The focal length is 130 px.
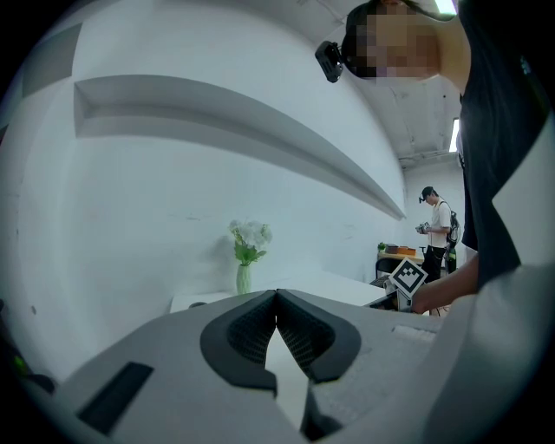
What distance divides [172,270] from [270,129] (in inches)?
28.78

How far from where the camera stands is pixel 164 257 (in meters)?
0.362

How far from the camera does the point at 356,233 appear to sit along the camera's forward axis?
108.5 cm

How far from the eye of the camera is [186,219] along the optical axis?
16.04 inches

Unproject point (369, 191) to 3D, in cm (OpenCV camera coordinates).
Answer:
(105.8, -36.8, 128.7)

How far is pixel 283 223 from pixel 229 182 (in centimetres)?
30.9

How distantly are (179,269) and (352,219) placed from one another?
1.202 meters

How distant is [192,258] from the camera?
1.363 ft

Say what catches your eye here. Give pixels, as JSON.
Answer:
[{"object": "person", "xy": [439, 230]}]

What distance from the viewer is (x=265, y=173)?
0.584 metres

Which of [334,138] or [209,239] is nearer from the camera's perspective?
[209,239]

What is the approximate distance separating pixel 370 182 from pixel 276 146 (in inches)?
38.98

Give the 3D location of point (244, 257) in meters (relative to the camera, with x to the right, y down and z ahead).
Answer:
(-0.104, 0.111, 0.413)

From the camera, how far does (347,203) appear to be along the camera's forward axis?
38.74 inches

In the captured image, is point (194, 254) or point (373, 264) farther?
point (373, 264)

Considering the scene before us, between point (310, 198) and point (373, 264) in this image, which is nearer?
point (310, 198)

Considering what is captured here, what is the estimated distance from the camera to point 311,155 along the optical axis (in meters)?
0.759

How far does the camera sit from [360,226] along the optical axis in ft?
3.700
